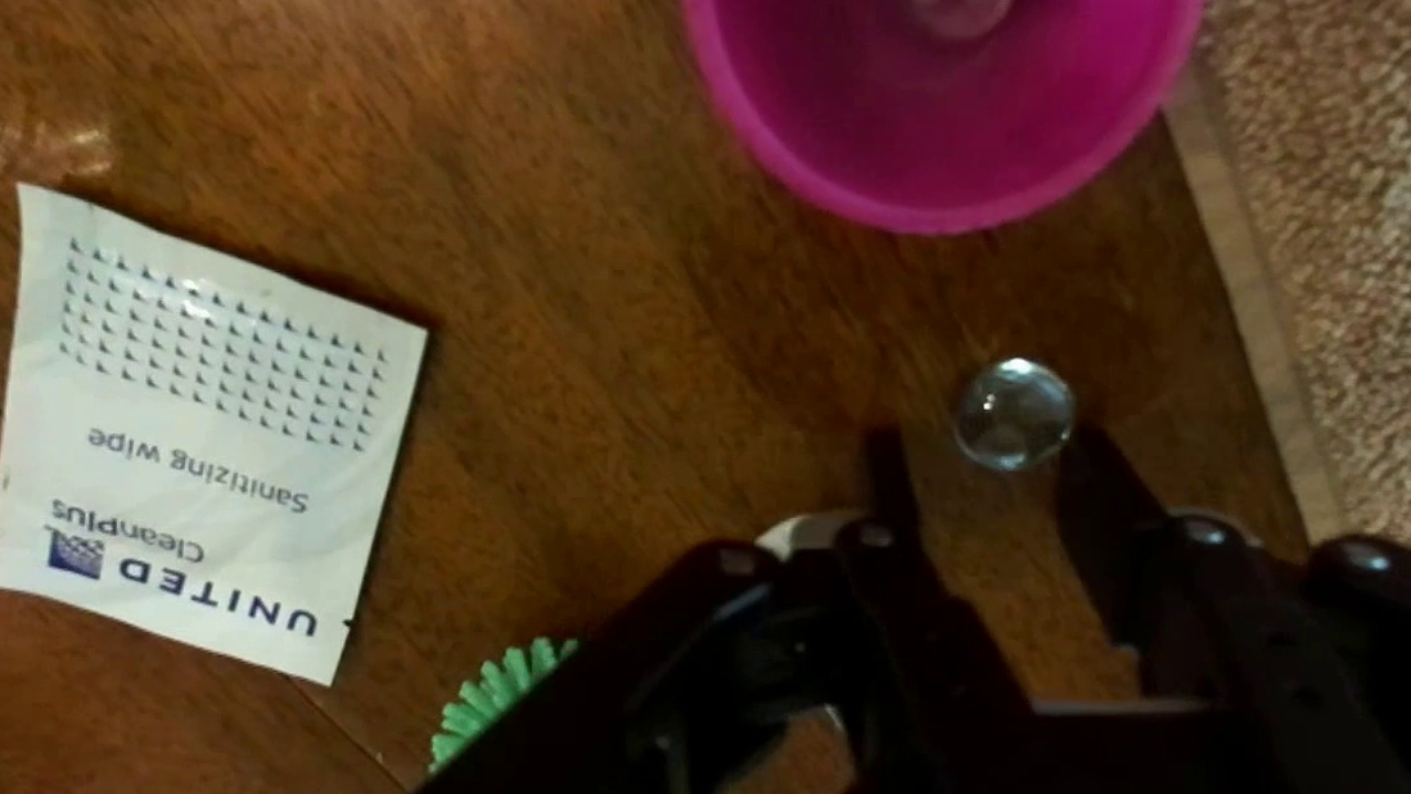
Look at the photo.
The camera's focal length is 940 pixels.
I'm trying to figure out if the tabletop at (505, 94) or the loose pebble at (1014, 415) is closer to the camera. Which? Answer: the tabletop
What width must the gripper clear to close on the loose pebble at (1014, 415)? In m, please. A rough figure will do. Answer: 0.02 meters
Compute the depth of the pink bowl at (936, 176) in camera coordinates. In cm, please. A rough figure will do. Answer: 13 centimeters
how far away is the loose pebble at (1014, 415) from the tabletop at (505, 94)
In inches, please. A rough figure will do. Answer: 4 inches
